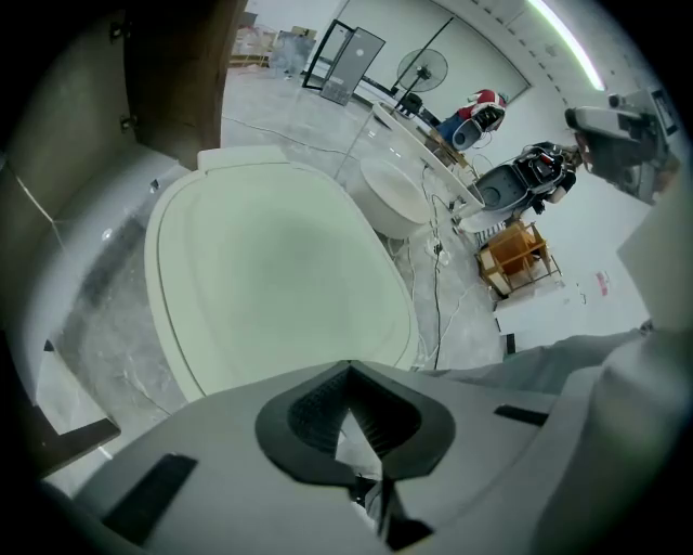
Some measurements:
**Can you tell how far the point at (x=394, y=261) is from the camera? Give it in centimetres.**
79.4 centimetres

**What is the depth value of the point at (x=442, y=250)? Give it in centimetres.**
102.2 centimetres

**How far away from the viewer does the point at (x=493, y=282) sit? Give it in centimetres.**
136.9 centimetres

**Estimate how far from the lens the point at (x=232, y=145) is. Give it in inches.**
24.0 inches

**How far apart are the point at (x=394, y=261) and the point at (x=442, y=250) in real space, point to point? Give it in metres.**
0.486 metres

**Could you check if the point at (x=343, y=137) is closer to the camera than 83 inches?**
yes

